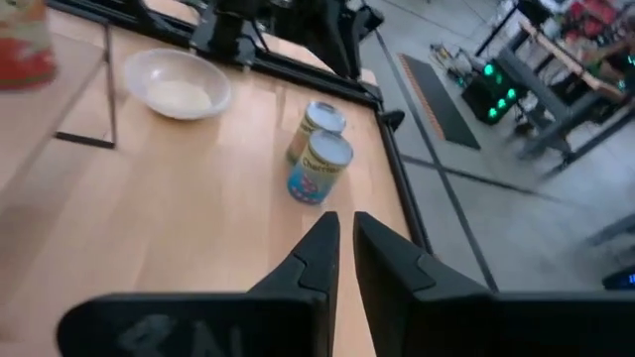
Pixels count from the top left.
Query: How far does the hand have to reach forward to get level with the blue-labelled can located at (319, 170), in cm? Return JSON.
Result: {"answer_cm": 32.9}
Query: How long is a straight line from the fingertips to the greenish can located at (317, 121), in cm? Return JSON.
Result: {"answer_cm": 38.9}
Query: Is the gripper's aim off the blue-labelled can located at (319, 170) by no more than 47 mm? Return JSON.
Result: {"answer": false}
